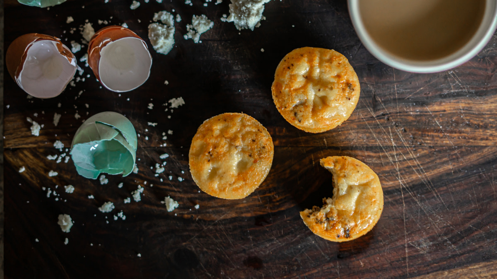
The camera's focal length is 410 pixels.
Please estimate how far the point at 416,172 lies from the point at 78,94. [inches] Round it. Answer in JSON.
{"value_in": 10}

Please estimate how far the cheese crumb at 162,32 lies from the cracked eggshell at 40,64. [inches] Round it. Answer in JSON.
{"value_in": 3}

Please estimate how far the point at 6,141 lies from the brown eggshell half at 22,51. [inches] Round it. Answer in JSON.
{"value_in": 3}

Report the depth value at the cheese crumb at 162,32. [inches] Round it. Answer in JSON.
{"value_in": 11}

